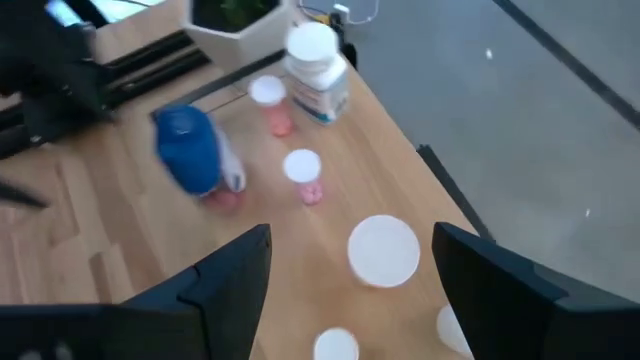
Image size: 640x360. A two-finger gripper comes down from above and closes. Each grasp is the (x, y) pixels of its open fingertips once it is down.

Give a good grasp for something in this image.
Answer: [[341, 228], [419, 286]]

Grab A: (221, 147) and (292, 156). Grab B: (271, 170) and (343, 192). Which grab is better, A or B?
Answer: B

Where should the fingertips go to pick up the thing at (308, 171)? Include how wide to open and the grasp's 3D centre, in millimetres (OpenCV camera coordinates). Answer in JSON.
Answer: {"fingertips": [[278, 190], [335, 172]], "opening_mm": 47, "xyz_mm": [-15, 0, 259]}

